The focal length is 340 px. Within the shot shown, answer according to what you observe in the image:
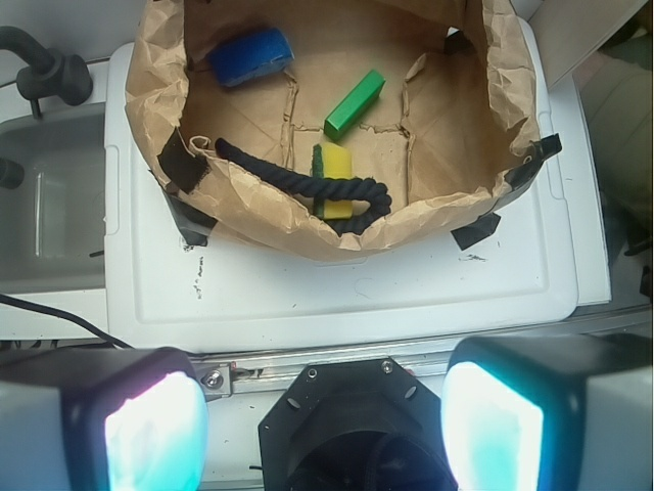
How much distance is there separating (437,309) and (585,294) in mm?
137

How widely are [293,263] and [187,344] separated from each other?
0.11 metres

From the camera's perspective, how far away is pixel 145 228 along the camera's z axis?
0.29 meters

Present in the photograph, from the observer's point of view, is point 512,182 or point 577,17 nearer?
point 512,182

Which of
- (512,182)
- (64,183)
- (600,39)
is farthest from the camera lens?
(64,183)

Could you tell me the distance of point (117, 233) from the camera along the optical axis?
29.4 centimetres

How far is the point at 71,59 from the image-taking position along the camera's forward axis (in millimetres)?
299

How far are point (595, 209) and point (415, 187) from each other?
0.17m

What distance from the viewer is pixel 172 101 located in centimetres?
18.8

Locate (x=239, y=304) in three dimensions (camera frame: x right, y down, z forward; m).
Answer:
(-0.061, 0.046, 0.287)

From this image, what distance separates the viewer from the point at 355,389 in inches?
9.98

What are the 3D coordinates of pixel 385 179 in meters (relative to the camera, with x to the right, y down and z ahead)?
(0.065, -0.062, 0.292)

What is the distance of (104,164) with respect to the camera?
0.32 metres

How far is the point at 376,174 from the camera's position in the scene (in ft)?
0.96

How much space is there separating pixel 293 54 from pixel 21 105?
0.29 m

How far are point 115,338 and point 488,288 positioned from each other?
32.5cm

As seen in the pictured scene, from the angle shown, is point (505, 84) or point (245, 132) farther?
point (245, 132)

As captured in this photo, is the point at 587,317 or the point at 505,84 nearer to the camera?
the point at 505,84

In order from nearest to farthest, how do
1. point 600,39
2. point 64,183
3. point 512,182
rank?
point 512,182 < point 600,39 < point 64,183

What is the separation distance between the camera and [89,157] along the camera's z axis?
1.056 feet

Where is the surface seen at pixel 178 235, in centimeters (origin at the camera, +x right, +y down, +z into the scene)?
(-11.6, -1.3, 29.3)

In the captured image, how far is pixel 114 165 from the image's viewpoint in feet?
0.98

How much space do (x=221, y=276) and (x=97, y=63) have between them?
257mm
